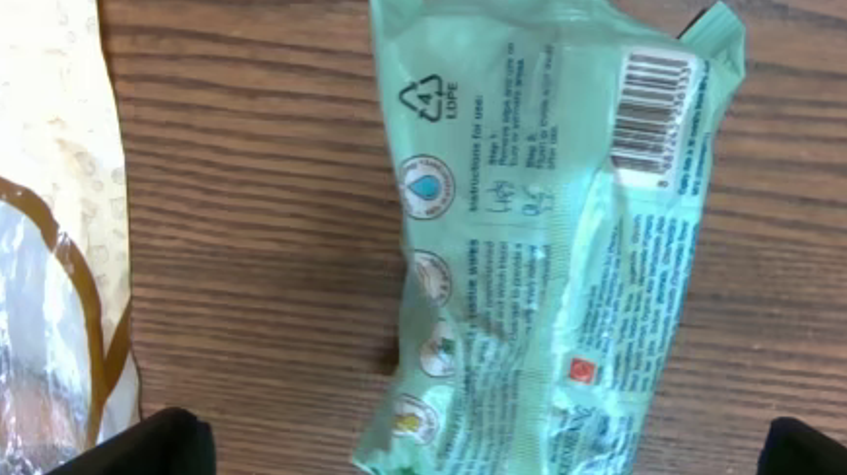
Question: Find how much the teal packet seen at (552, 106) is above or below the end effector axis, per the wrist camera. Report lengths in millimeters.
Answer: 44mm up

Question: Sideways adjustment for the teal packet seen at (552, 106)? Report lengths in millimeters.
Answer: 13mm right

